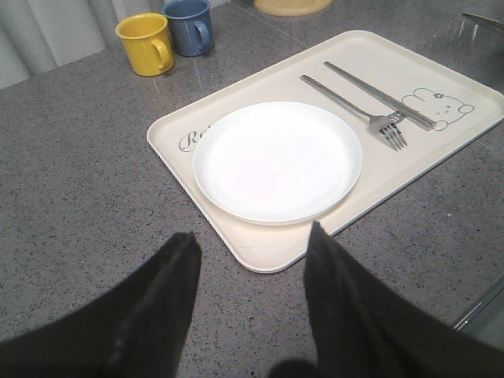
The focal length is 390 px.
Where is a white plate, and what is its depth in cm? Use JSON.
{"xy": [276, 163], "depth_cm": 43.3}
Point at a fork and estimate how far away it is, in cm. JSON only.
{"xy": [383, 125], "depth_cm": 45.3}
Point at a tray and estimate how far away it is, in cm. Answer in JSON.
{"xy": [465, 106], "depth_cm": 47.1}
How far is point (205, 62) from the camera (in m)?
0.608
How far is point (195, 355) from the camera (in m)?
0.308
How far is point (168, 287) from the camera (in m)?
0.091
